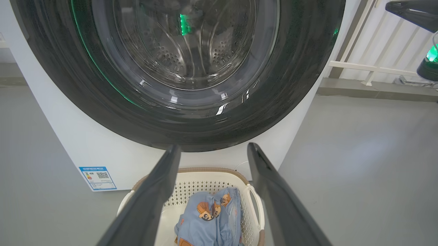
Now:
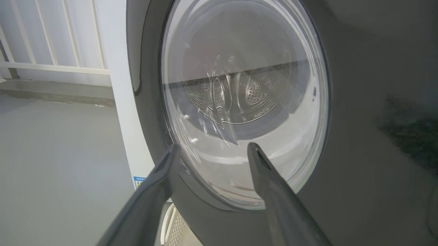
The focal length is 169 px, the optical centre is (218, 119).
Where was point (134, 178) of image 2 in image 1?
[81, 169]
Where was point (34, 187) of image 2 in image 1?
out of view
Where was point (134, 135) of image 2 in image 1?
[63, 116]
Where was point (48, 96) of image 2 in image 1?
out of view
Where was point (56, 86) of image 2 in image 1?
out of view
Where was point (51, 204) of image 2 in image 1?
out of view
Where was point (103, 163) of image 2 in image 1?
[49, 155]
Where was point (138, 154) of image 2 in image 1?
[76, 140]
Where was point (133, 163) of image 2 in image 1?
[74, 151]
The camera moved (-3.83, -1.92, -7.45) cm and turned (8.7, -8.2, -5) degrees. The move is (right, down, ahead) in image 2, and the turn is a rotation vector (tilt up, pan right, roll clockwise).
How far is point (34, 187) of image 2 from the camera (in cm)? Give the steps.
Same point in image 1: out of view, so can't triangulate
Depth by eye ≈ 56.7 cm
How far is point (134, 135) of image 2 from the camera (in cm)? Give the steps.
Same point in image 1: (63, 116)
Lens distortion: too large to triangulate
Depth by eye ≈ 42.7 cm
